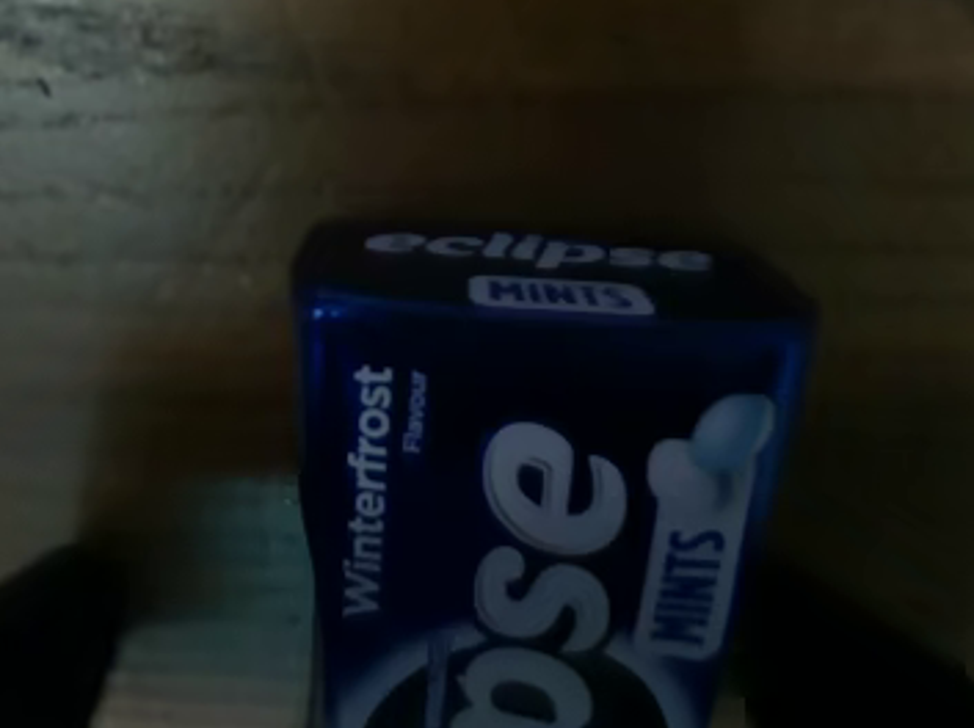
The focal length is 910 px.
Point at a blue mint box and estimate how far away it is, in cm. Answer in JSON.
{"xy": [550, 492], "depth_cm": 6.7}
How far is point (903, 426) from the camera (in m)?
0.094
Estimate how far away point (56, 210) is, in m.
0.088
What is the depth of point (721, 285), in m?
0.073
